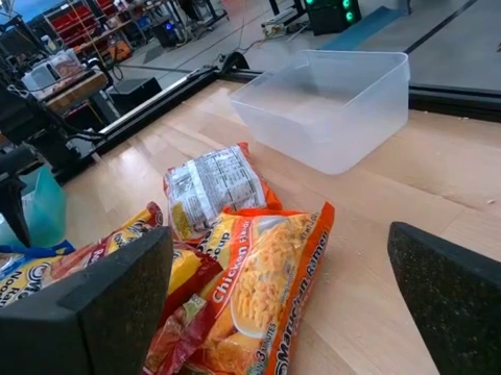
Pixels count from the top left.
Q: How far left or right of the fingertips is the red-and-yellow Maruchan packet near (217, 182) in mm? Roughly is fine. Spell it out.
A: Left: thirty-nine millimetres
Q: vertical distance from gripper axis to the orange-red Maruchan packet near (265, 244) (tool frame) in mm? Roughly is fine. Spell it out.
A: Down: sixty-five millimetres
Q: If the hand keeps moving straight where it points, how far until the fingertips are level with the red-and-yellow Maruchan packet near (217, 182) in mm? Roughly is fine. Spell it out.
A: Two hundred twenty-three millimetres
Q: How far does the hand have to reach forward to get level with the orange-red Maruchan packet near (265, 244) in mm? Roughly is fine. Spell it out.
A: One hundred ten millimetres
